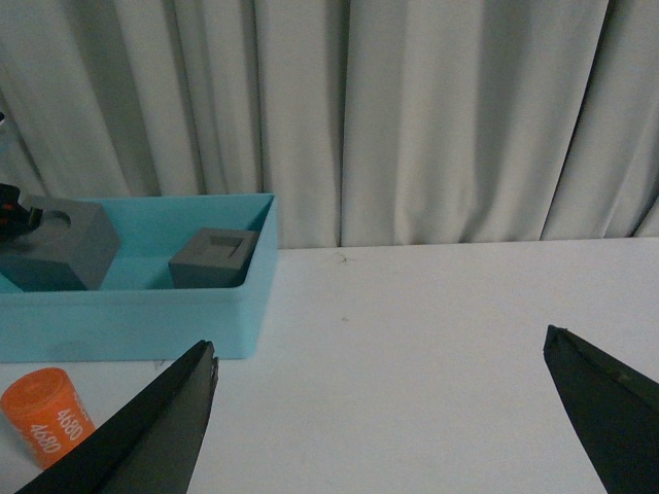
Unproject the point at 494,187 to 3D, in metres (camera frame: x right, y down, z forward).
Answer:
(0.246, -0.096, 0.610)

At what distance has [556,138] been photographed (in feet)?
1.836

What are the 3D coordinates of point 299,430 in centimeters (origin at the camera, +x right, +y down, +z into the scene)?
(-2.9, 16.7, 38.2)

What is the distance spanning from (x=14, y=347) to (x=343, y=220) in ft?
1.461

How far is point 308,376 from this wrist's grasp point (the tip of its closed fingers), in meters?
0.357

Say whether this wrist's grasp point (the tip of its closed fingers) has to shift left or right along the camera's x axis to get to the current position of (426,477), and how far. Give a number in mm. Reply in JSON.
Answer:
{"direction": "right", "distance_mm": 73}

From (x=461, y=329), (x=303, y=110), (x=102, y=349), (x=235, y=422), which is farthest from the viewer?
(x=303, y=110)

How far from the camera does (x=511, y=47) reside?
0.507 m

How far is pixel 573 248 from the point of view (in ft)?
2.106

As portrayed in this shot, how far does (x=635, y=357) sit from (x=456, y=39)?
1.386 ft

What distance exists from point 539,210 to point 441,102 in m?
0.236

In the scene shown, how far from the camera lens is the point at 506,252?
0.640 meters

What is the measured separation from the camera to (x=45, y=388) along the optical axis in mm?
331

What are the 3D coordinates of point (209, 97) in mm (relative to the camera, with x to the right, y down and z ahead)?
(-155, -199, 525)

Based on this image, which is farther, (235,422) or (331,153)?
(331,153)

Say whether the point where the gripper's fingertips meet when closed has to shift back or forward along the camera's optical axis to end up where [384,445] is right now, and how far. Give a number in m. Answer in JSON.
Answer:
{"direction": "forward", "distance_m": 0.267}

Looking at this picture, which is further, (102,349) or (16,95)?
(16,95)

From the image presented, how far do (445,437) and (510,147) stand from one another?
401 mm

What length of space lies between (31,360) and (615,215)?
0.839 metres

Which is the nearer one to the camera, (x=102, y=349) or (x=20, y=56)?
(x=102, y=349)

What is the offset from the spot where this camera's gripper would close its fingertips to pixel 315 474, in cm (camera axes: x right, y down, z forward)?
(-2.0, 16.7, 24.5)

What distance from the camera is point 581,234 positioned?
0.657 metres

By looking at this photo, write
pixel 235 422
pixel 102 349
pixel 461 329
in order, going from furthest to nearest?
pixel 461 329
pixel 102 349
pixel 235 422

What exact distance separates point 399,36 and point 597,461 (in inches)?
19.62

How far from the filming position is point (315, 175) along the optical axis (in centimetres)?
60.1

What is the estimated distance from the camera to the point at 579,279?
57.3cm

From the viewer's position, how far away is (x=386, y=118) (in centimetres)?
54.1
